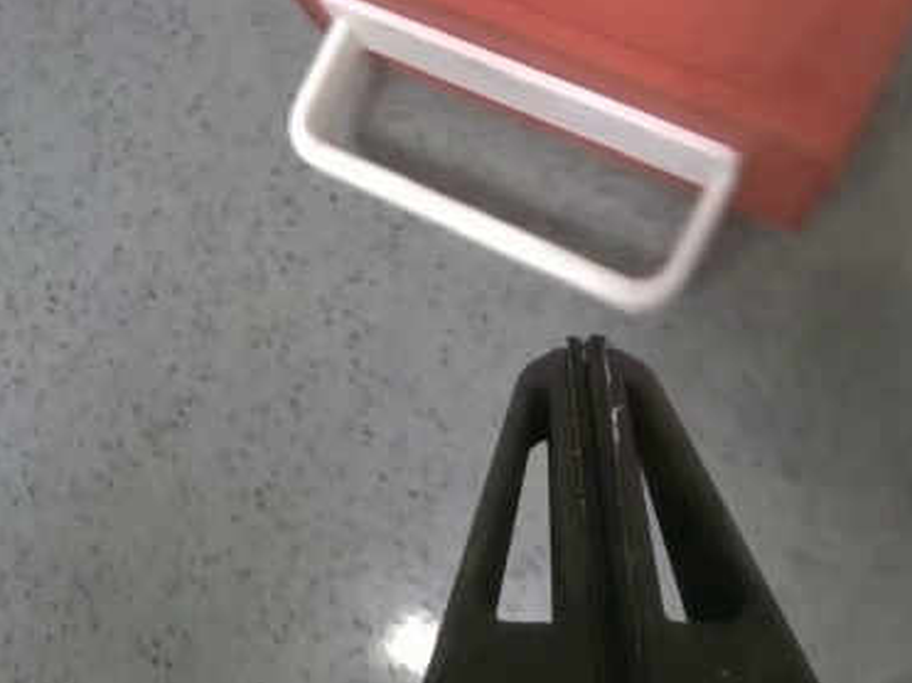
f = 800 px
Operator: So how long's the handle, in inches? A rough figure will do.
Robot: 6 inches
Operator: width check, the handle vs 1 inch: is it wider
Robot: Yes
